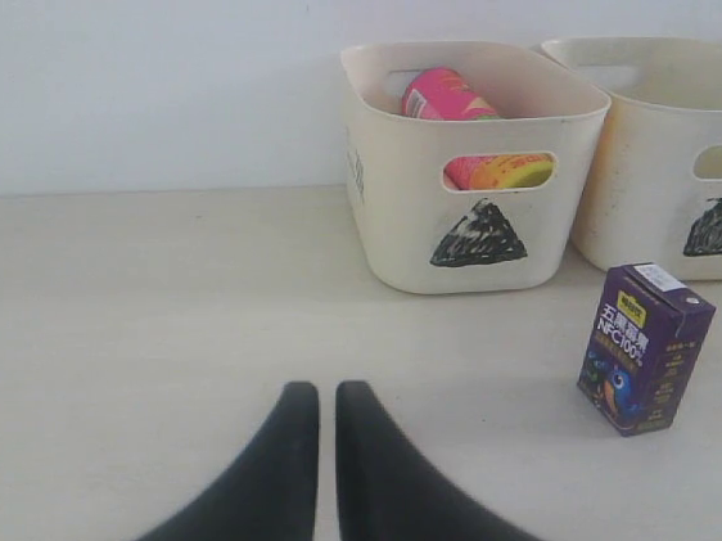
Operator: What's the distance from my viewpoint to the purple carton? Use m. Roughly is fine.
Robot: about 0.35 m
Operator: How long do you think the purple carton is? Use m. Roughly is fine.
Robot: about 0.09 m
